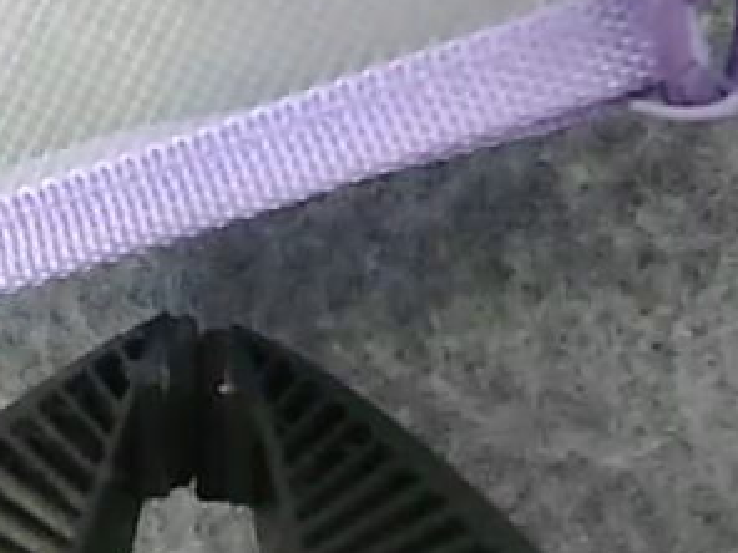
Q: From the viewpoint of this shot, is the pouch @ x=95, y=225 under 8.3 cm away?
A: No
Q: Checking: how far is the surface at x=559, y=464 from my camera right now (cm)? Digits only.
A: 13.9
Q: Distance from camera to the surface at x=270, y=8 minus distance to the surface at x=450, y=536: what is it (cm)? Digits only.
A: 4.2
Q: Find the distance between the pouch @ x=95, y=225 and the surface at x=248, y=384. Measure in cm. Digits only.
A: 2.6
